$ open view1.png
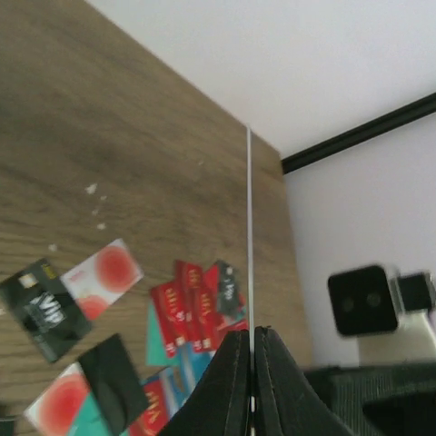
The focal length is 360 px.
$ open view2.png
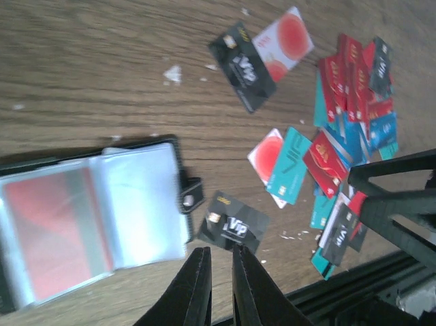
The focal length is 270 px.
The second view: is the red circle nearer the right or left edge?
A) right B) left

A) right

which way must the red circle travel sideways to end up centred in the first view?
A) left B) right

B) right

